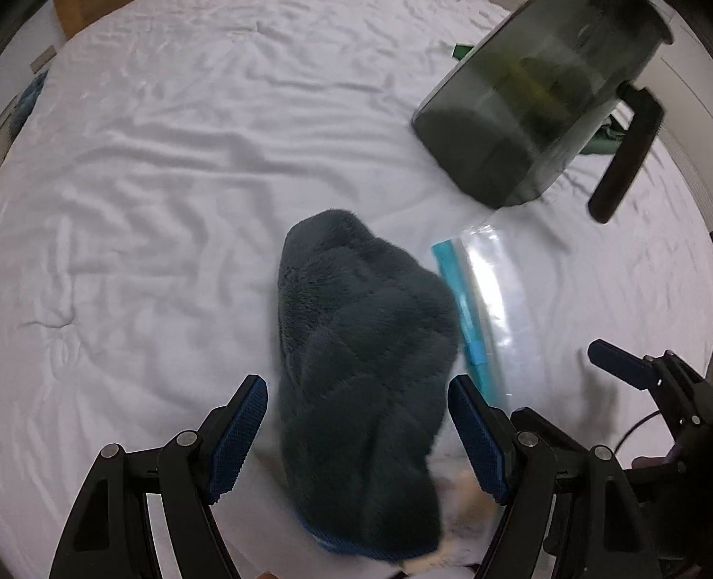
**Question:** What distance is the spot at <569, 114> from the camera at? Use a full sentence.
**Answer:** Seen from the camera, the spot at <569, 114> lies at a depth of 95 millimeters.

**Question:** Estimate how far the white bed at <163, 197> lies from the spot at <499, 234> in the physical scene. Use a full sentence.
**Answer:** The white bed at <163, 197> lies at a distance from the spot at <499, 234> of about 210 millimeters.

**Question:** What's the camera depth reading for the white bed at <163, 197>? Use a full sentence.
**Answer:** The depth of the white bed at <163, 197> is 147 millimeters.

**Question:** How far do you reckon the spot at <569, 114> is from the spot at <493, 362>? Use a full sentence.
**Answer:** The spot at <569, 114> and the spot at <493, 362> sit about 136 millimeters from each other.

